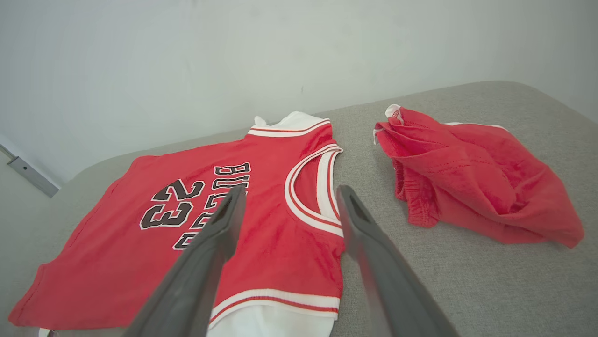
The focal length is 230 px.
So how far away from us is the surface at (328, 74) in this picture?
22.3 inches
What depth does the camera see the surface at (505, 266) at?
7.4 inches
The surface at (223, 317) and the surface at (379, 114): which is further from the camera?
The surface at (379, 114)
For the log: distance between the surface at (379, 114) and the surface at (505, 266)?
11.1 inches
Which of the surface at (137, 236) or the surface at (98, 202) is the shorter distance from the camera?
The surface at (137, 236)
